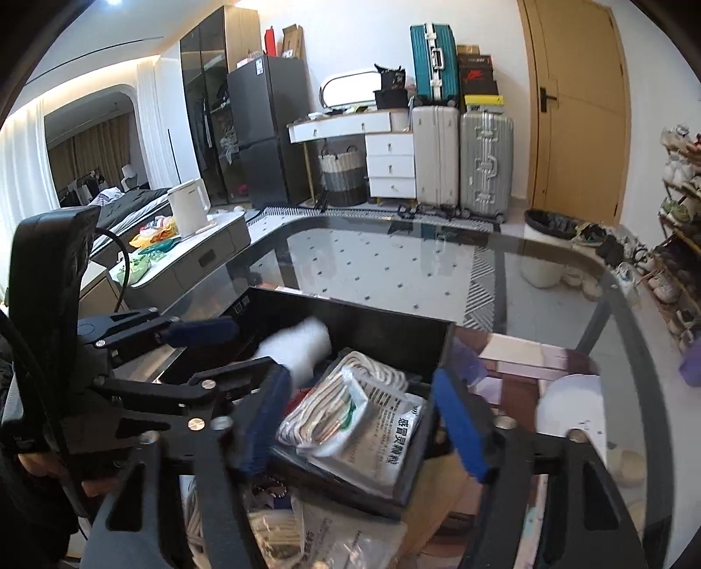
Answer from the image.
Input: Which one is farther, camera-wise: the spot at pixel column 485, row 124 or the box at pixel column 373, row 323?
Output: the spot at pixel column 485, row 124
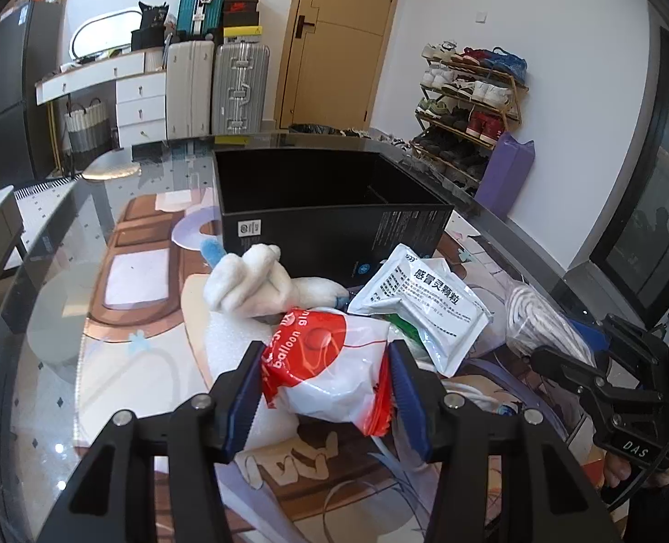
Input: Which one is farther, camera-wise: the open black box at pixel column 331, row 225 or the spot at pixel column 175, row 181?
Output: the spot at pixel column 175, row 181
